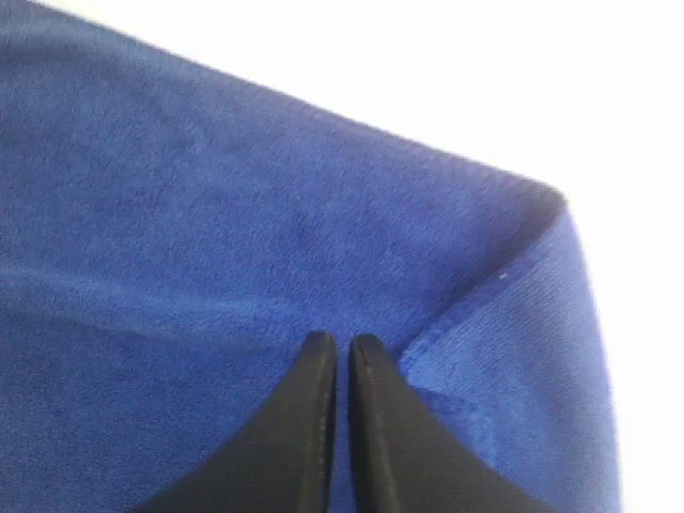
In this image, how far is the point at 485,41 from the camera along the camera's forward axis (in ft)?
0.57

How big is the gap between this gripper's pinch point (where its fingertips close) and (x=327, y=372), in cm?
2.4

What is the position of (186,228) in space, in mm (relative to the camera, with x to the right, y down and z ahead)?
(-57, -2, 197)

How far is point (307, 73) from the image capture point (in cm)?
18.8

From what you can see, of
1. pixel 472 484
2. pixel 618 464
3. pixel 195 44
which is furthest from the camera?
pixel 195 44

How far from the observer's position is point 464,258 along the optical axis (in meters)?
0.17

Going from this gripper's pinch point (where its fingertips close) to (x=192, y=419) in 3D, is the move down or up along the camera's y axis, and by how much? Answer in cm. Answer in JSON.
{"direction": "down", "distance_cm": 3.5}

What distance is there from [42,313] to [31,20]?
0.12m

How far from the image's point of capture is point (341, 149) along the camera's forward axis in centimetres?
18.4

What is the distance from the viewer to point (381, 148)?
18.0cm

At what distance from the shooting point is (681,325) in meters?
0.16

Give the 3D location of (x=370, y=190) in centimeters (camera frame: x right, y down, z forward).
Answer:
(1.0, -1.4, 18.1)

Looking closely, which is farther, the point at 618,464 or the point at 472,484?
the point at 618,464

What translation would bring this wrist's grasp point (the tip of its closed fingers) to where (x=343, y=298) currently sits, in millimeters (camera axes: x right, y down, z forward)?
(1, -9, 60)

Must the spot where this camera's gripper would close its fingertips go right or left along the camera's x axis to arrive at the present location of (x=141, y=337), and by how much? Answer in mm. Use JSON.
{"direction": "left", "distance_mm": 73}

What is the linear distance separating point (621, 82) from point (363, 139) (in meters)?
0.08

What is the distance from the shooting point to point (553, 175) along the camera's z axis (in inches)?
6.55

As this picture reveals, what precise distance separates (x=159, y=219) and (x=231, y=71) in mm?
62

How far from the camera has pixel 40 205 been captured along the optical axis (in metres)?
0.21

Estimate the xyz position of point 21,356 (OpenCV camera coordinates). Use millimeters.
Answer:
(-123, 48, 206)

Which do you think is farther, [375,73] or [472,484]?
[375,73]

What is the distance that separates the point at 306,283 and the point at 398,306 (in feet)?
0.11

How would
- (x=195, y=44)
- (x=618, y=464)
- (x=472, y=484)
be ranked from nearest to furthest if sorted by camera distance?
1. (x=472, y=484)
2. (x=618, y=464)
3. (x=195, y=44)

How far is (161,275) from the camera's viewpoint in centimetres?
19.6

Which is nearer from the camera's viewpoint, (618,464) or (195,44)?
(618,464)

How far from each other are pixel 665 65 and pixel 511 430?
0.389ft
